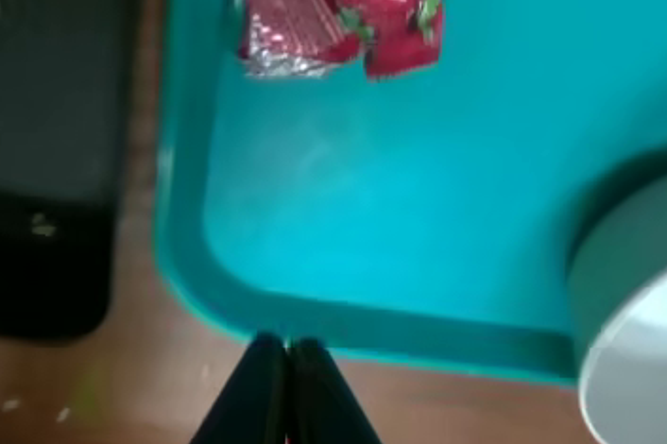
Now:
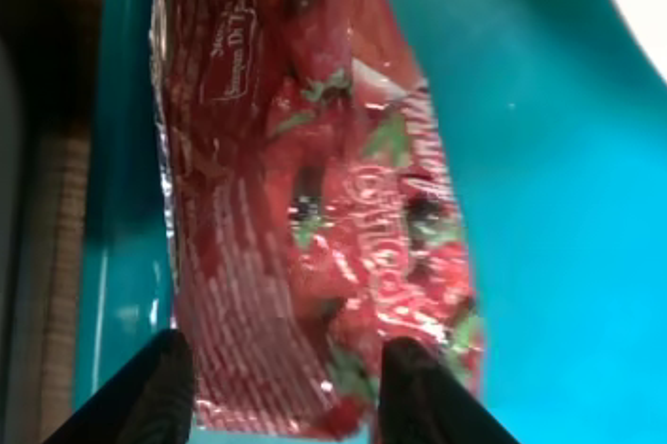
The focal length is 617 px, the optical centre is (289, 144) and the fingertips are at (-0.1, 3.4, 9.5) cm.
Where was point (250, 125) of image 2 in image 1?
out of view
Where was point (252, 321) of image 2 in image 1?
out of view
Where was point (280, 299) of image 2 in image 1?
out of view
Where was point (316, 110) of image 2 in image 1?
out of view
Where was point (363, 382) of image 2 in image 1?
[361, 28]
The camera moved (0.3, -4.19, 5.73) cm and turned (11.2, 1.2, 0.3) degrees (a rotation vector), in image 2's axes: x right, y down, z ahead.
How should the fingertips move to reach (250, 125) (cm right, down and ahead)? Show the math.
Match in image 1: out of view, so can't triangulate
Depth by eye ≈ 9.1 cm
Right of the camera = (x − centre x) × depth ÷ focal length = (250 − 289) × 9.1 ÷ 617 = -0.6 cm
Down from the camera = (y − centre y) × depth ÷ focal length = (125 − 144) × 9.1 ÷ 617 = -0.3 cm
Offset = (right, down, depth) − fingertips = (-0.6, -0.3, 9.1) − (-0.1, 3.4, 9.5) = (-0.5, -3.7, -0.4) cm
Would closing now pinch that exact spot? no
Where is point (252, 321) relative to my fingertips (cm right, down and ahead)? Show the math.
Match in image 1: out of view, so can't triangulate
Depth by eye ≈ 10.1 cm
Right of the camera = (x − centre x) × depth ÷ focal length = (252 − 289) × 10.1 ÷ 617 = -0.6 cm
Down from the camera = (y − centre y) × depth ÷ focal length = (321 − 144) × 10.1 ÷ 617 = 2.9 cm
Offset = (right, down, depth) − fingertips = (-0.6, 2.9, 10.1) − (-0.1, 3.4, 9.5) = (-0.5, -0.5, 0.6) cm
Would closing now pinch that exact spot? maybe
